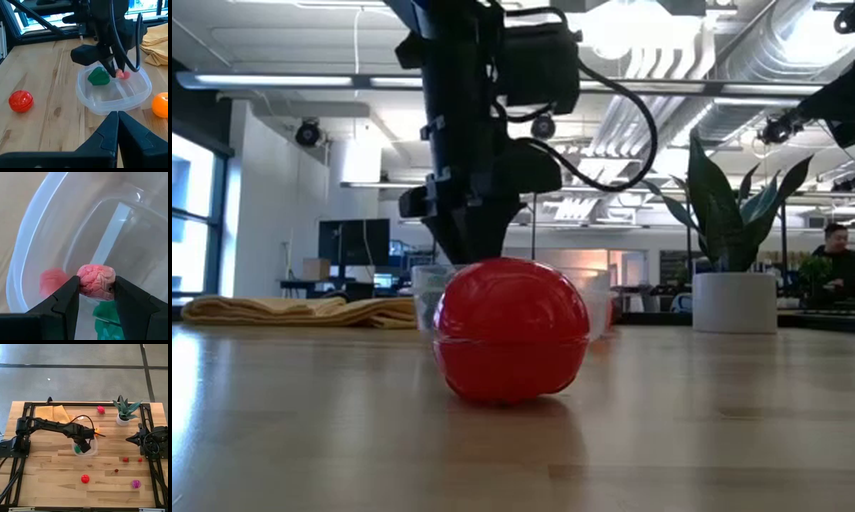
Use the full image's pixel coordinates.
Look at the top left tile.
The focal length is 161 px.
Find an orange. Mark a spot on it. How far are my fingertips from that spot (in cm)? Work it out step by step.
Where the fingertips would meet: pixel (118, 117), depth ≈ 10.9 cm
Orange: pixel (165, 105), depth ≈ 32.5 cm
Forward = object depth - fingertip depth = 32.5 - 10.9 = 21.6 cm
Right of the fingertips ≈ 11.7 cm
Down from the fingertips ≈ 1.2 cm
Total distance = sqrt(forward^2 + right^2 + down^2) = sqrt(21.6^2 + 11.7^2 + 1.2^2) = 24.6 cm
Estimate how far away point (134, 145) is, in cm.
6.6
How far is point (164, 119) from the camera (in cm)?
34.6
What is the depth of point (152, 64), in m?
0.513
